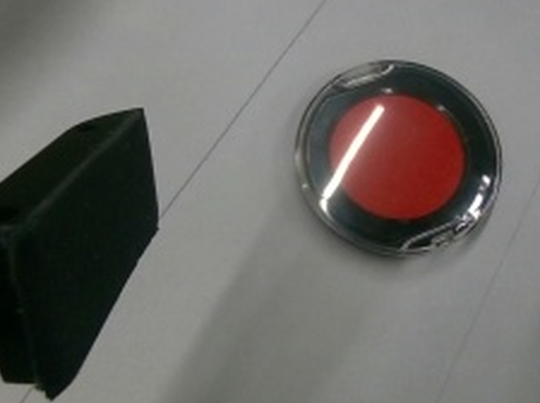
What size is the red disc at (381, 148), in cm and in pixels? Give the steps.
Actual span ~ 4.0 cm
Edges: (337, 127), (458, 187)
Span in pixels = sqrt((458 - 337)**2 + (187 - 127)**2) = 135 px
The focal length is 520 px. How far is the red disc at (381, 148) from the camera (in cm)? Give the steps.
Distance = focal length * actual span / span in pixels = 520 * 4.0 / 135 = 15.4 cm
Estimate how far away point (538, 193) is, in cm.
16.6
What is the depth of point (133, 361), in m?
0.14
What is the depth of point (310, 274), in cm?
14.9
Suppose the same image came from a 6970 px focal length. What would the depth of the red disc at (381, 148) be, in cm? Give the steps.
Distance = focal length * actual span / span in pixels = 6970 * 4.0 / 135 = 206.5 cm
